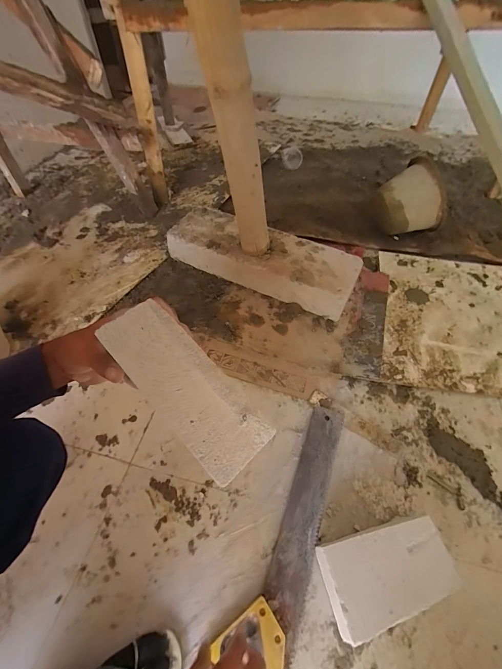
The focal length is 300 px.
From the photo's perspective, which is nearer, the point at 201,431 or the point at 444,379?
the point at 201,431

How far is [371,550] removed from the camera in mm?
476

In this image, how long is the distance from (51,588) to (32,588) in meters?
0.034

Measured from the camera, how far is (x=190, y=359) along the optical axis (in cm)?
31.6

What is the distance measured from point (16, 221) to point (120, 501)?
1083mm

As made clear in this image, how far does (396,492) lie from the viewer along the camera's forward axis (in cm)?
59.0

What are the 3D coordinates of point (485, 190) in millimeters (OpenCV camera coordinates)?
(1014, -622, 1276)

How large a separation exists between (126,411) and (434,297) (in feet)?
3.033

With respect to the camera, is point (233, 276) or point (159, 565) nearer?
point (159, 565)

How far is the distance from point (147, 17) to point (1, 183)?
0.883 m

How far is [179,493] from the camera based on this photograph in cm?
58.7

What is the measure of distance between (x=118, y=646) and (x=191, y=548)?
15.6 centimetres

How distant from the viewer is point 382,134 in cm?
160.7

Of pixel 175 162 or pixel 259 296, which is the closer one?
pixel 259 296

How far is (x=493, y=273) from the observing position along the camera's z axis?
95.5 centimetres

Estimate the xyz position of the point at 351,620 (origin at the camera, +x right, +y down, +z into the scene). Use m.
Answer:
(0.144, 0.412, 0.426)

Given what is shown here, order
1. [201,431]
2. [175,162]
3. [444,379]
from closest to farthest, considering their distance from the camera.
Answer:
1. [201,431]
2. [444,379]
3. [175,162]

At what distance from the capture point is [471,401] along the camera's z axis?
2.309 feet

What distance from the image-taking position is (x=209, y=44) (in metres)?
0.458

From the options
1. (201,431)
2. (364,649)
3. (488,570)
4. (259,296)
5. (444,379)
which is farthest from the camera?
(259,296)

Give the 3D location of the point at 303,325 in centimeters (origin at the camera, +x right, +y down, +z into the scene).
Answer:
(14.9, -2.5, 83.8)

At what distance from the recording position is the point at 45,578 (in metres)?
0.508

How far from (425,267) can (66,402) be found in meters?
1.113
